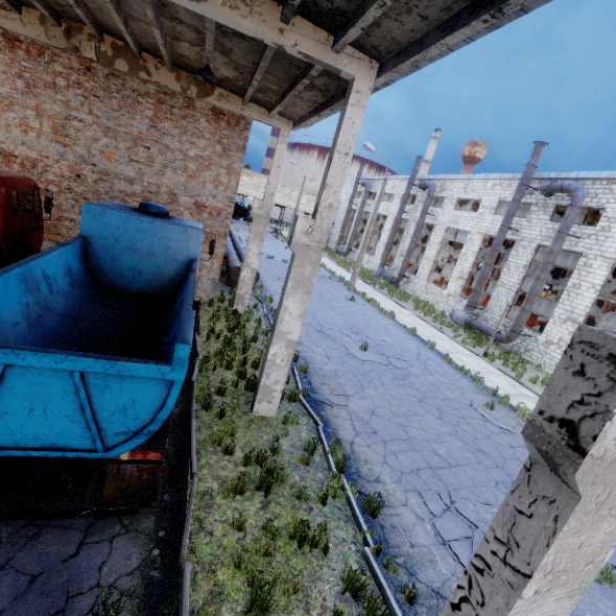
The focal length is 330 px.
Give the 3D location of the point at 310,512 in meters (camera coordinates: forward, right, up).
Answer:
(6.10, 0.04, -3.67)

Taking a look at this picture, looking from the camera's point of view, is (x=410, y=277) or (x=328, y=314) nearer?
(x=328, y=314)

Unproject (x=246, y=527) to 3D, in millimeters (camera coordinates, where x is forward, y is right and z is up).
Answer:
(5463, -996, -3552)

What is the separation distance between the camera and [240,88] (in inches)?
432

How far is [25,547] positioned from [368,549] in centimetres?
488

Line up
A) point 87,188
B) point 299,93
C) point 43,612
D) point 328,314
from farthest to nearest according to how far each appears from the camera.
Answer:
point 328,314 → point 87,188 → point 299,93 → point 43,612

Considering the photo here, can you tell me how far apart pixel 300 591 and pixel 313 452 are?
8.77 feet

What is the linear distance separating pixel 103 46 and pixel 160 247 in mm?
7385

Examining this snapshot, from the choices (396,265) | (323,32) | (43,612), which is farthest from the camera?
(396,265)

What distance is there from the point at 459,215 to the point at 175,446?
28826 millimetres

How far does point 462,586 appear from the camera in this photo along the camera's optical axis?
2257 mm

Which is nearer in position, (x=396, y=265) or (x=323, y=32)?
(x=323, y=32)

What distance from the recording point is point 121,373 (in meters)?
3.63

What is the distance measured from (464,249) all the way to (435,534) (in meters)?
25.1

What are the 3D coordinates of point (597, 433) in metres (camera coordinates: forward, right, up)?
(1.57, 1.33, -0.58)

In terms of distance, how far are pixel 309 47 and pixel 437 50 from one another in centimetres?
227

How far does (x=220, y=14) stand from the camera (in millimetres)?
5327

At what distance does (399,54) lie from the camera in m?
5.71

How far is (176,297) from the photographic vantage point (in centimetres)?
807

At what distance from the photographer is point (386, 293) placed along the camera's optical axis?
29.5 m

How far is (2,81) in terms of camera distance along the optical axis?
10435 millimetres

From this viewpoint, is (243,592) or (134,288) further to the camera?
(134,288)

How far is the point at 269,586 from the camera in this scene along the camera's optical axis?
457cm
